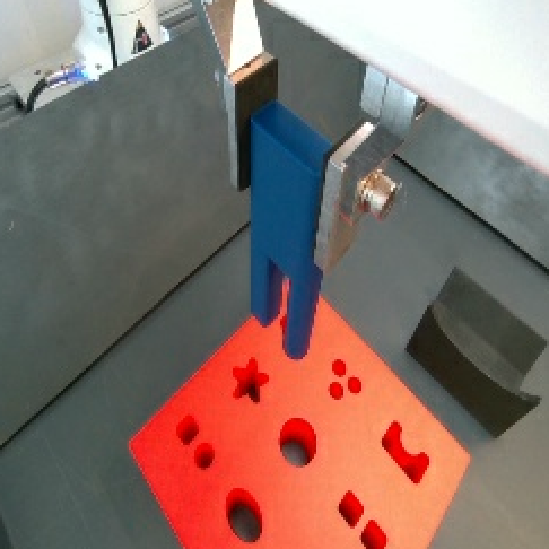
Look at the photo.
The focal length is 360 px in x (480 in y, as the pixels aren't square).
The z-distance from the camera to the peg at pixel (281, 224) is 15 cm.
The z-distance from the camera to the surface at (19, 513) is 33 cm.
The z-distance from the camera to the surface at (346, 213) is 12 cm.
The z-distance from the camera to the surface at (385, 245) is 52 cm.
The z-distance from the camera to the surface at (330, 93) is 59 cm.
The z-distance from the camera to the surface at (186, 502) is 30 cm.
